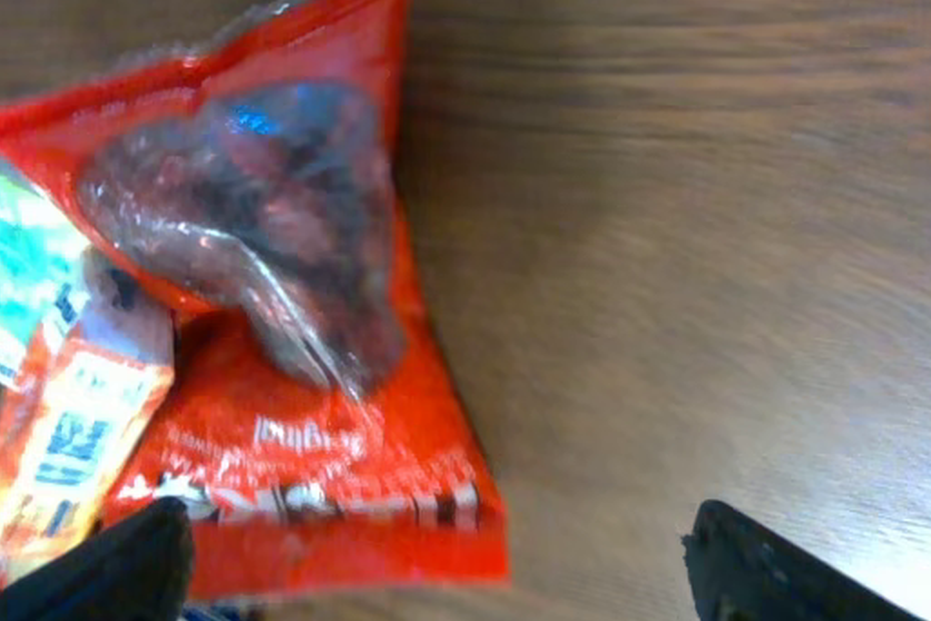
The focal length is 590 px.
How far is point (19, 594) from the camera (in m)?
0.06
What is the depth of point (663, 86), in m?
0.14
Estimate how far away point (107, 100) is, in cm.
13.9
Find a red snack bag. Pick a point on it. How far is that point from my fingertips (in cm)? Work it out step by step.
Where the fingertips would meet: at (436, 530), depth ≈ 9.5 cm
Red snack bag: at (207, 155), depth ≈ 13.2 cm
Ahead = object depth - fingertip depth = 13.2 - 9.5 = 3.7 cm
Right of the fingertips ≈ -5.2 cm
Down from the fingertips ≈ -7.1 cm
Straight-line distance = sqrt(ahead^2 + right^2 + down^2) = sqrt(3.7^2 + (-5.2)^2 + (-7.1)^2) = 9.5 cm
